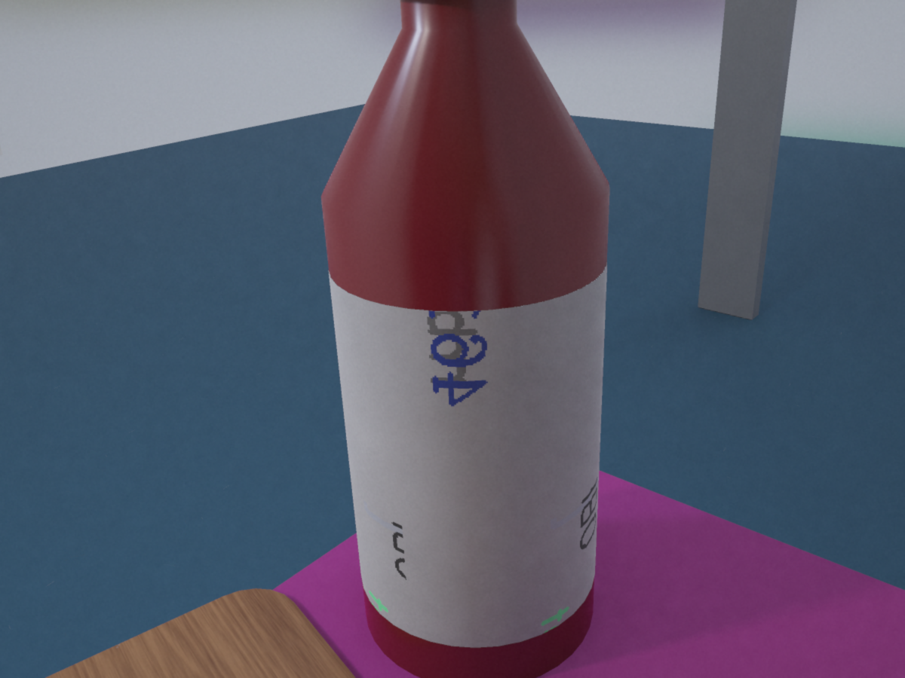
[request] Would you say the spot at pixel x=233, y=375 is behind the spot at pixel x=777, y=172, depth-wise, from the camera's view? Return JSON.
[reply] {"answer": false}
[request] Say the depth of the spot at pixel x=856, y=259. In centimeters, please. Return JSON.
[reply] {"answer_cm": 254}
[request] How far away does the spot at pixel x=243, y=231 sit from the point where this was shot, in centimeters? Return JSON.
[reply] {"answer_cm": 307}
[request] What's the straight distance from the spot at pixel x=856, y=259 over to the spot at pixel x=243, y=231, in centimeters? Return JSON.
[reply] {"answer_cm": 208}
